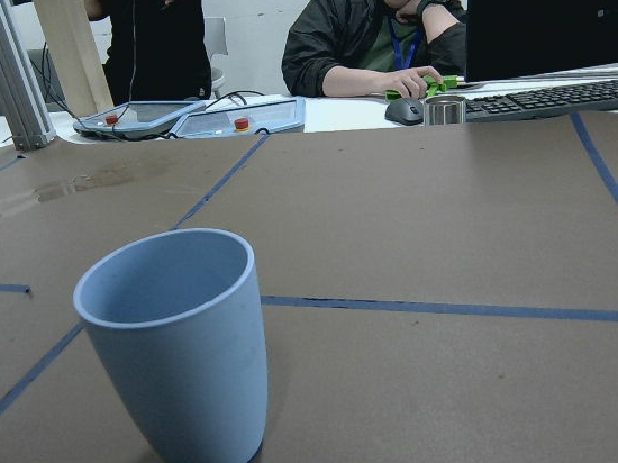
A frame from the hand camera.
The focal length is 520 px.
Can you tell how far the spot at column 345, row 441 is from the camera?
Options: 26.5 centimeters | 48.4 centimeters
26.5 centimeters
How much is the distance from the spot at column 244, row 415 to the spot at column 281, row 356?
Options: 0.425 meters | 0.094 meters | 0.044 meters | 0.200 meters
0.094 meters
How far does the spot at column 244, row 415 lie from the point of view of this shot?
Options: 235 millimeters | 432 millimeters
235 millimeters
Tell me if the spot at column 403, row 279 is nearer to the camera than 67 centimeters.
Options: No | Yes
Yes
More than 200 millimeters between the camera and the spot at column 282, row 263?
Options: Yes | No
Yes
